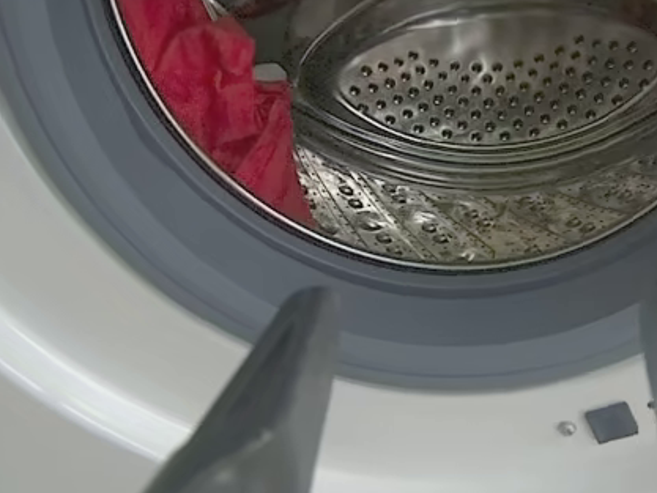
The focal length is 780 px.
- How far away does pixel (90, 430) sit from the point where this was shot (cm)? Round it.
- 41 cm.
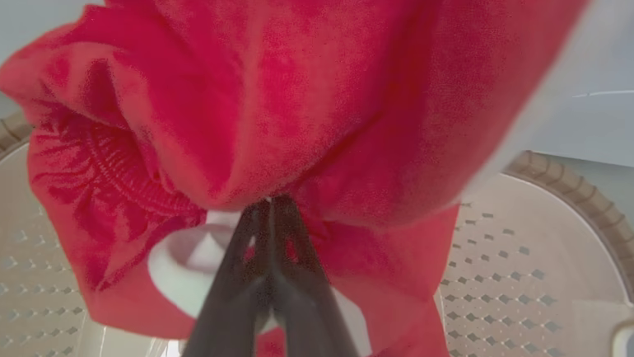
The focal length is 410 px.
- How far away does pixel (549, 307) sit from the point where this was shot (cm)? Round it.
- 21 cm.
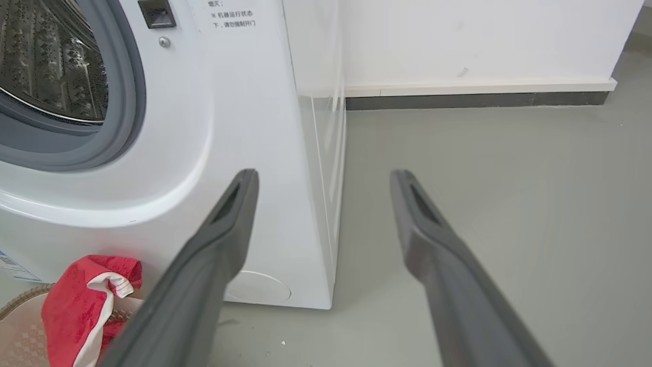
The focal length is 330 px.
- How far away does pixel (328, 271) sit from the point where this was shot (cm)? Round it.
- 48 cm.
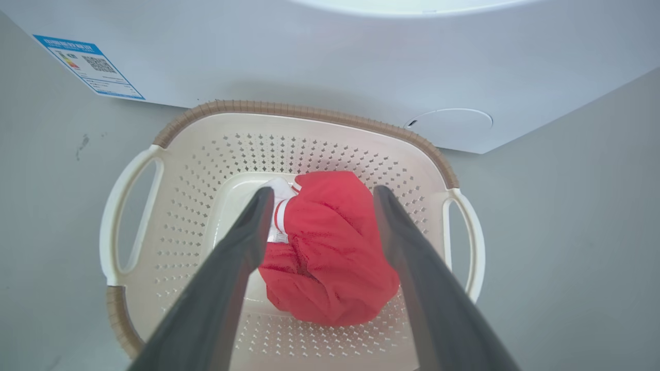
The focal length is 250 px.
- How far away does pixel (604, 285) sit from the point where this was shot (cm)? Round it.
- 42 cm.
